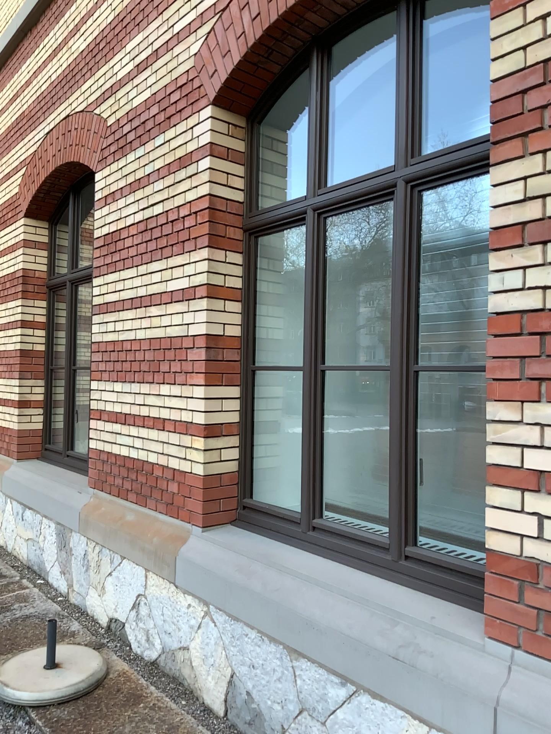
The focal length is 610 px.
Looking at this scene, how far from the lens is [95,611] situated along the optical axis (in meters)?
4.11

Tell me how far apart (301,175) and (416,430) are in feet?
6.09

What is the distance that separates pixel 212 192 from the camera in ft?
11.2

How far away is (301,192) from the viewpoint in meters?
3.69

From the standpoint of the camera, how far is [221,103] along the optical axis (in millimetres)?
3416

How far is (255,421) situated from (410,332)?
59.2 inches

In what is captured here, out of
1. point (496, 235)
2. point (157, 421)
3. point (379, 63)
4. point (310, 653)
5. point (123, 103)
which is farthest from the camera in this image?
point (123, 103)

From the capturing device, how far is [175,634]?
129 inches

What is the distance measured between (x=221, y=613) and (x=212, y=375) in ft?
4.01

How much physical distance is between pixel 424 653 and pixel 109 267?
3414mm

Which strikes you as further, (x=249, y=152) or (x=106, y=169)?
(x=106, y=169)

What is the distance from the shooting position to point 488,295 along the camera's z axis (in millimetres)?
2023

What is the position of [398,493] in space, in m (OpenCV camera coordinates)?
(0.52, 0.57, 2.56)

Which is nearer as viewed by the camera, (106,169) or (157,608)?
(157,608)

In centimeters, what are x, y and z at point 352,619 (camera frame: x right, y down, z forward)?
(30, 100, 234)

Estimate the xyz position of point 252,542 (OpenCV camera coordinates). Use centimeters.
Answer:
(-11, 93, 310)

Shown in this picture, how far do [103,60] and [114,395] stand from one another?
100 inches

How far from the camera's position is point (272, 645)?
2701mm

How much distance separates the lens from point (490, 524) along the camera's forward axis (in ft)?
6.57

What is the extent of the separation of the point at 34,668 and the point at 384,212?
3.03 m

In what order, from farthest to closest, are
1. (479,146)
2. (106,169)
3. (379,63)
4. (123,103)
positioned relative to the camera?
(106,169) > (123,103) > (379,63) > (479,146)

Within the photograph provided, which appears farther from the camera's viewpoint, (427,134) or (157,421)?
(157,421)

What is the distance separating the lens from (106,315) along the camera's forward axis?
14.7ft
